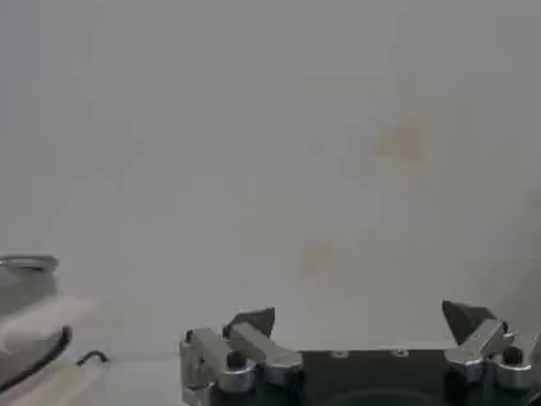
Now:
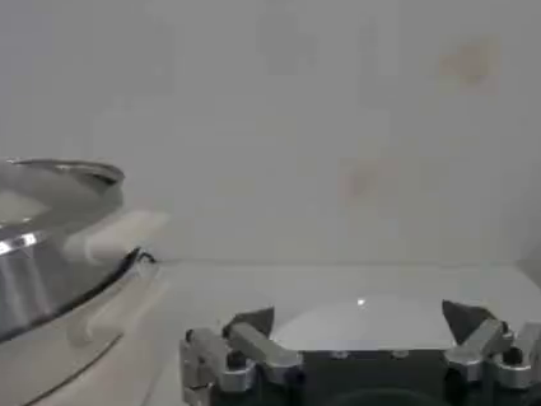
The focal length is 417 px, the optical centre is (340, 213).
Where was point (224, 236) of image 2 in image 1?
[180, 326]
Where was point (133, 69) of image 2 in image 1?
[88, 168]
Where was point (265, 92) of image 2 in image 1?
[216, 181]
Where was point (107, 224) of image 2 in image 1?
[28, 312]
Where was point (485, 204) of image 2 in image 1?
[438, 273]
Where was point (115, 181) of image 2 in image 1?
[45, 268]
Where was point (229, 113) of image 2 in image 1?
[182, 203]
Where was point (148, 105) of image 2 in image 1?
[102, 200]
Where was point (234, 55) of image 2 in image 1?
[186, 149]
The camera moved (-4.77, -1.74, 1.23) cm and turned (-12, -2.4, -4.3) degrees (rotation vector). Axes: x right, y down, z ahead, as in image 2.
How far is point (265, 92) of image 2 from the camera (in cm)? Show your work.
Same point in image 1: (216, 181)
Lens distortion: small
With the camera's turn undone = (216, 181) rotated by (12, 2.4, 4.3) degrees = (236, 82)
Disparity in x = 236 - 265 = -29 px
Pixels from centre = 236 - 340 = -104 px
Depth = (focal length * move right - pixels from centre * move ahead) / disparity = (417 * (-4.77) - (-104) * 1.23) / (-29) = (-1989.09 - (-127.92)) / (-29) = -1861.17 / (-29) = 64.2 cm
